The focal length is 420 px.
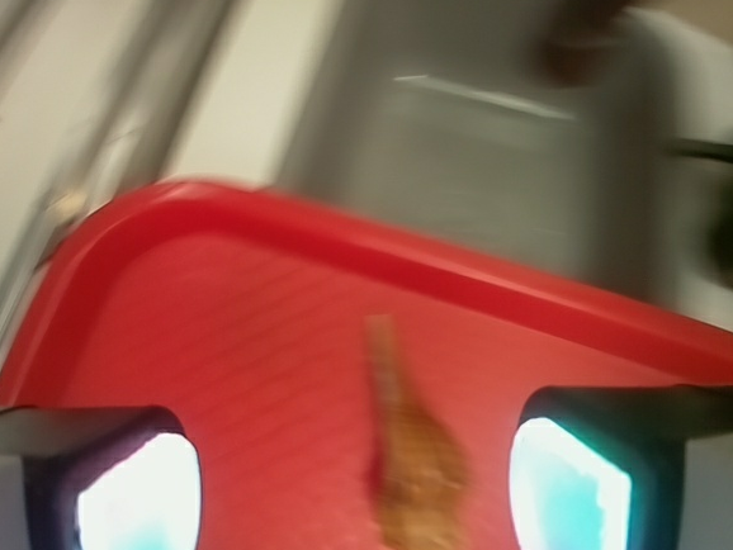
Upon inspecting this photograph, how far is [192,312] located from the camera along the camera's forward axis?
17.9 cm

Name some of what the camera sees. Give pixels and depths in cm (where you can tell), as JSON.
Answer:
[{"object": "sink basin", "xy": [459, 137]}, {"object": "tray", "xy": [207, 300], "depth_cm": 18.1}, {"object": "shell", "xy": [415, 472], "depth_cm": 17.1}]

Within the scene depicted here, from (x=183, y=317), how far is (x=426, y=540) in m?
0.14

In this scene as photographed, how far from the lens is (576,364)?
7.65 inches

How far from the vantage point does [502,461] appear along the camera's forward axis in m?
0.18

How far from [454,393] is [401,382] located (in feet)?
0.08

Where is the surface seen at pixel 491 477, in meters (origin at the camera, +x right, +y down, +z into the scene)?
(0.053, 0.086, 0.177)

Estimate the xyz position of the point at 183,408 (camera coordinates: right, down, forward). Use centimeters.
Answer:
(-7.7, 5.7, 16.9)

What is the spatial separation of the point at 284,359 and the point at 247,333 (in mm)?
20

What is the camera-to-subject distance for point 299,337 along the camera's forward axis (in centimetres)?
18.1

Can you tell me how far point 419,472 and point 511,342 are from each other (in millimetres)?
71

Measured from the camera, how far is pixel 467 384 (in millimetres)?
185

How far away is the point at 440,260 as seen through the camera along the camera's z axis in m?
0.18

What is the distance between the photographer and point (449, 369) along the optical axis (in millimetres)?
186

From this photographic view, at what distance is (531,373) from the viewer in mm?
190
